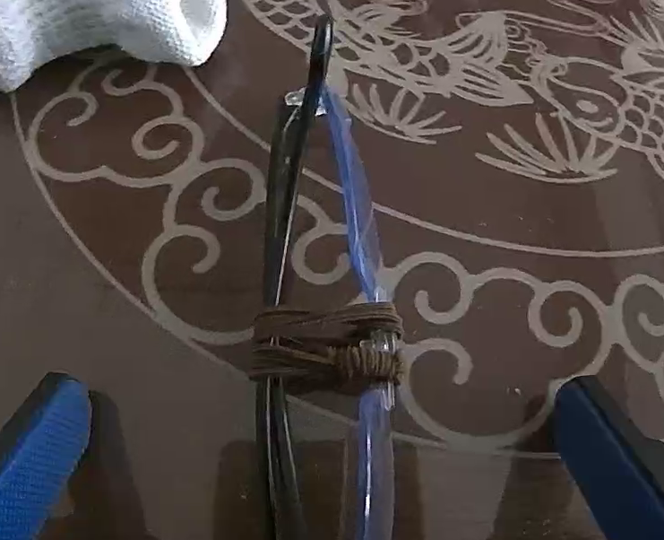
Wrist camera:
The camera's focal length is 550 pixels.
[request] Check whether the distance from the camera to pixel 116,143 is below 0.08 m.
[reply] Nope
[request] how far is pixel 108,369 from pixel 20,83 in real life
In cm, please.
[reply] roughly 10.8 cm
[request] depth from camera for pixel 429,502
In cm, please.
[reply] It's 11.8 cm away.
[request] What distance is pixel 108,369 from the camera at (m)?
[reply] Its depth is about 0.128 m.
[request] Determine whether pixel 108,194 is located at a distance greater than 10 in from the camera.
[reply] Nope
